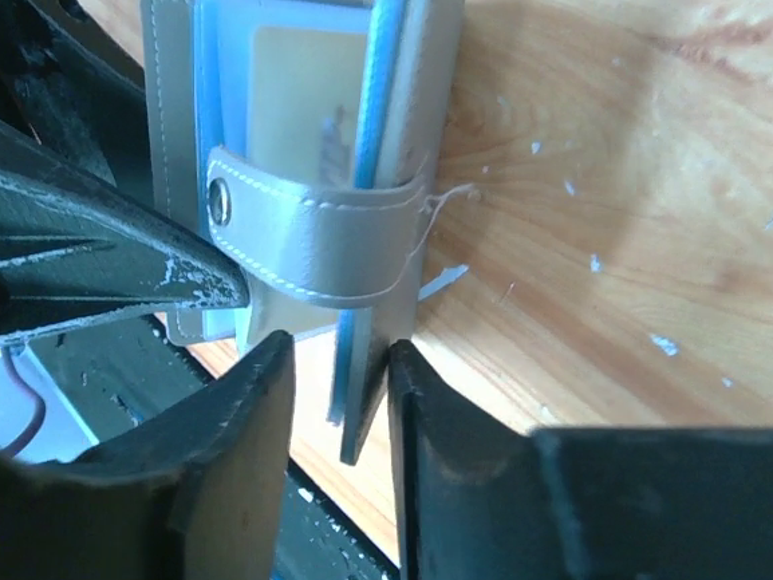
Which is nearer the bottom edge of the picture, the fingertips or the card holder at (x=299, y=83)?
The fingertips are nearer the bottom of the picture than the card holder at (x=299, y=83).
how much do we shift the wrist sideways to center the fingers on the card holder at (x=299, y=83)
Around 0.008 m left.
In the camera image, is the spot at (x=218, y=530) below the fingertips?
Yes.
